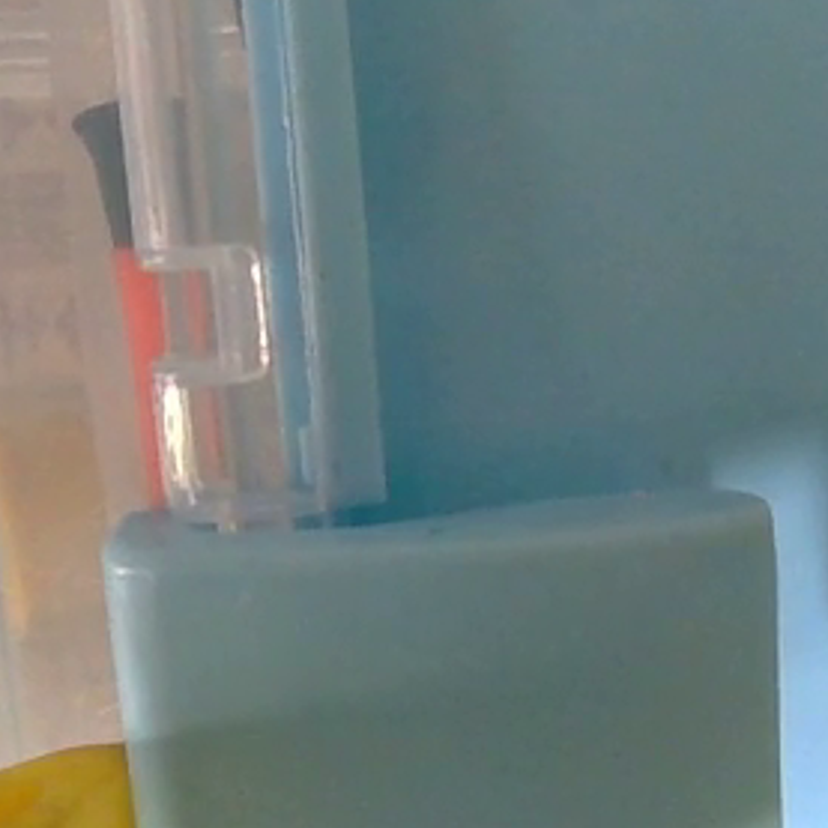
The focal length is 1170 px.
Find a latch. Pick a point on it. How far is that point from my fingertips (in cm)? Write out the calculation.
Where the fingertips would meet: pixel (534, 799), depth ≈ 9.3 cm
Latch: pixel (455, 772), depth ≈ 8.5 cm
Ahead = object depth - fingertip depth = 8.5 - 9.3 = -0.8 cm
Right of the fingertips ≈ -0.6 cm
Down from the fingertips ≈ -0.5 cm
Total distance = √(ahead² + right² + down²) = √((-0.8)² + (-0.6)² + (-0.5)²) = 1.1 cm
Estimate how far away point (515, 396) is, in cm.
9.7
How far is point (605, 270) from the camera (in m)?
0.097
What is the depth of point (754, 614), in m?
0.089
